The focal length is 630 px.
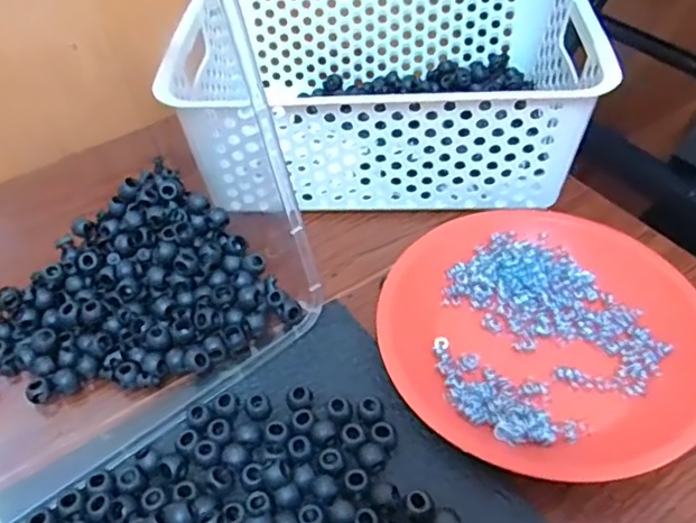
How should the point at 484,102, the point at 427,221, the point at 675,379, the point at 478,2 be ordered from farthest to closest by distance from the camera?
the point at 478,2 > the point at 427,221 > the point at 484,102 > the point at 675,379

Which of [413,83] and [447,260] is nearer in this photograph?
[447,260]

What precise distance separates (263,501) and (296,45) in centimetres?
41.5

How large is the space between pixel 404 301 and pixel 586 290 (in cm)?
12.4

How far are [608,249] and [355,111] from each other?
0.639 ft

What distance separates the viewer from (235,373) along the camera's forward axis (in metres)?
0.386

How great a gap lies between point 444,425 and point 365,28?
37.8 cm

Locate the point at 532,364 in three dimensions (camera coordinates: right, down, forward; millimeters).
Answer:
(114, 63, 390)

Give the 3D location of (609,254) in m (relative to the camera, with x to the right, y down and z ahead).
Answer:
(0.177, -0.005, 0.431)

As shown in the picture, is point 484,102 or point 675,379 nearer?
point 675,379

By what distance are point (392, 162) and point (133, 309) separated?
0.672 ft

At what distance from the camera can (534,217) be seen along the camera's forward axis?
449mm

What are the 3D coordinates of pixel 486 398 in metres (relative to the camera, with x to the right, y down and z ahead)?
(0.081, 0.080, 0.370)

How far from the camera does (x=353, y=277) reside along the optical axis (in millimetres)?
457

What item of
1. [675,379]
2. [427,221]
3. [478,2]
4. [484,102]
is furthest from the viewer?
[478,2]

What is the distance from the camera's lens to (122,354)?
38.7 cm

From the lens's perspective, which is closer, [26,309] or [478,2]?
[26,309]

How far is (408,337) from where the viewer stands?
0.398m

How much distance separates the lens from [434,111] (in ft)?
1.365

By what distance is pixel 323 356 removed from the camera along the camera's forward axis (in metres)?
0.400

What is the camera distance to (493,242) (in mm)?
444

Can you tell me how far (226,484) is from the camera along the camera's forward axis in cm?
33.4

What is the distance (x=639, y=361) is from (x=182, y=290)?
0.949ft
